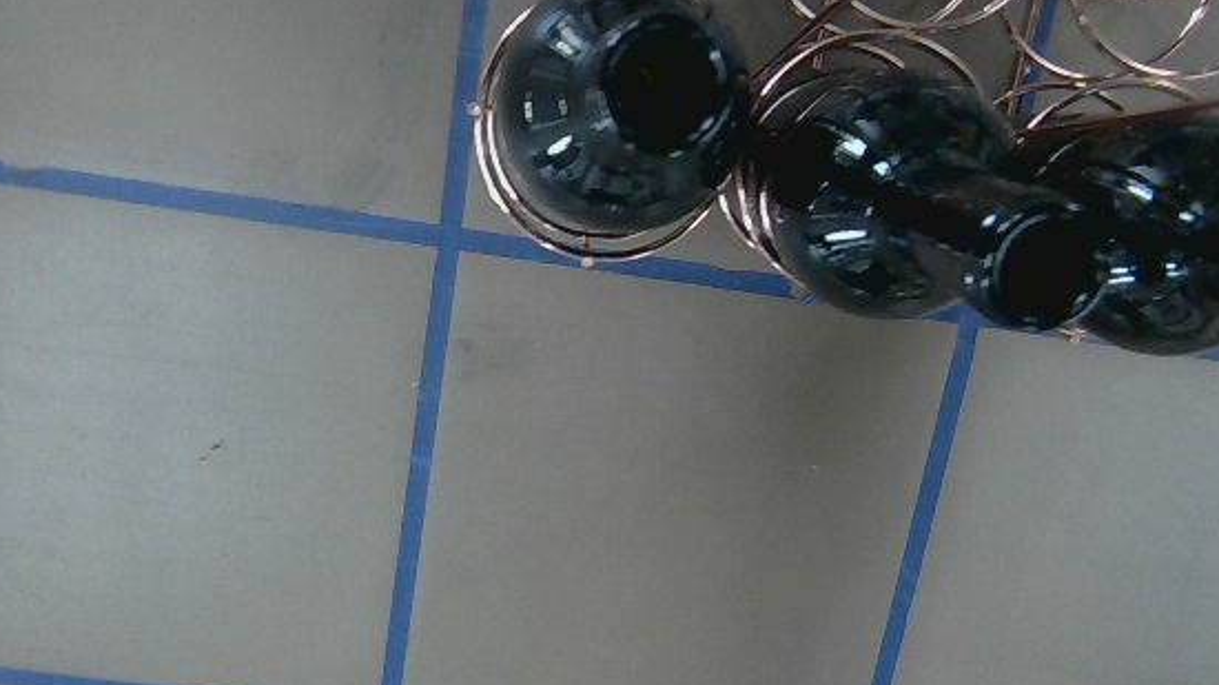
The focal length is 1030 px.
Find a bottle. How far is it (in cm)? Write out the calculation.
Position in the image: (892, 211)
Endpoints: (916, 315), (936, 78)
Apparent size = sqrt((936 - 916)^2 + (315 - 78)^2) = 238 px
True size: about 6.5 cm
Distance from the camera = focal length * true size / apparent size = 1030 * 6.5 / 238 = 28.1 cm
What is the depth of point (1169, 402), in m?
0.48
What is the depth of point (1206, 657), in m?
0.51
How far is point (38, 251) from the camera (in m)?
0.44
